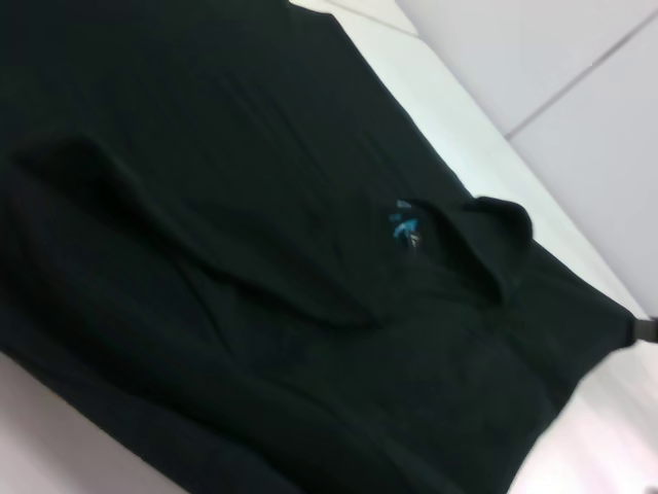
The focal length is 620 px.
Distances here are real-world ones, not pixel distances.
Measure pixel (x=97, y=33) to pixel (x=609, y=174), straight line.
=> I get 72.5 centimeters.
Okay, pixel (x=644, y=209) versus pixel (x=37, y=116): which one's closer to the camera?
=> Pixel (x=37, y=116), by the look of it.
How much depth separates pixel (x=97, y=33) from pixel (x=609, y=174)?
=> The gap is 52.1 centimeters.
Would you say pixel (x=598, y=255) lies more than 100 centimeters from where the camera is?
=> No
